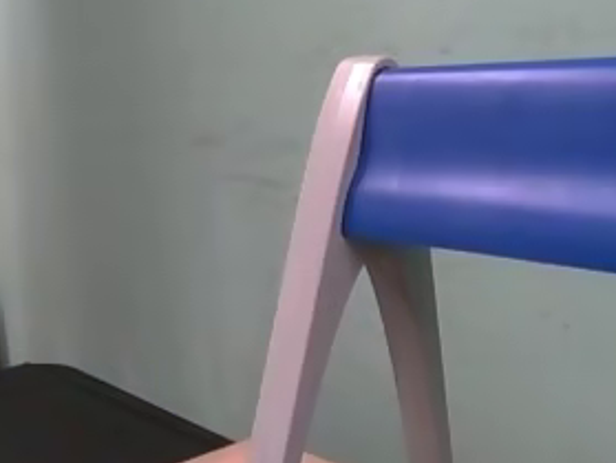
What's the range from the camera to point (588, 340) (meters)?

Point (588, 340) sits about 0.74 meters away.

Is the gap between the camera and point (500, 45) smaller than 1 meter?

Yes.

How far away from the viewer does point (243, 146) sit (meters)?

Roughly 1.04 meters.

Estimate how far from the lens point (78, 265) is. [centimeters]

140 centimeters.

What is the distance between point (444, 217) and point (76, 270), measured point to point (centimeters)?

Roughly 117 centimeters in a straight line.

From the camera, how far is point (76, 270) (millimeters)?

Approximately 1405 millimeters.

